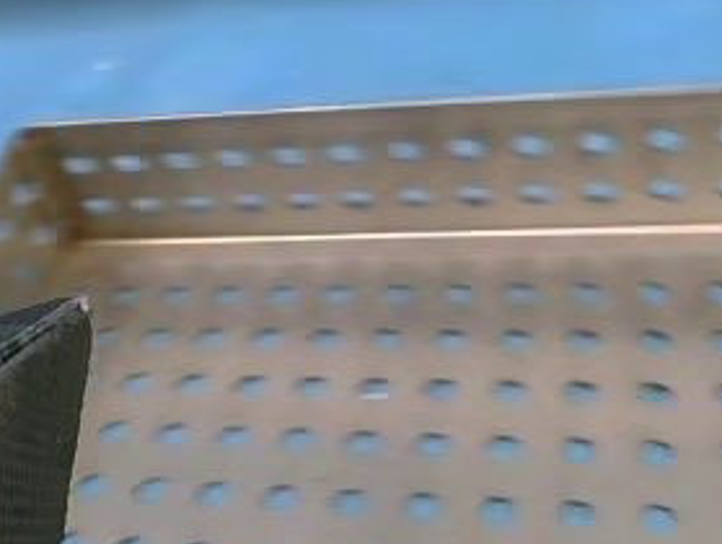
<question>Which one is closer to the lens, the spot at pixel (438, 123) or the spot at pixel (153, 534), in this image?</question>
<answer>Comparing the spot at pixel (438, 123) with the spot at pixel (153, 534), the nearer to the camera is the spot at pixel (153, 534).</answer>
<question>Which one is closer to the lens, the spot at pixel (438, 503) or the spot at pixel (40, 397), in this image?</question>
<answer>Comparing the spot at pixel (438, 503) with the spot at pixel (40, 397), the nearer to the camera is the spot at pixel (40, 397).</answer>
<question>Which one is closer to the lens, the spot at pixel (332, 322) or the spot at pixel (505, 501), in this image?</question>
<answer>Comparing the spot at pixel (332, 322) with the spot at pixel (505, 501), the nearer to the camera is the spot at pixel (505, 501).</answer>
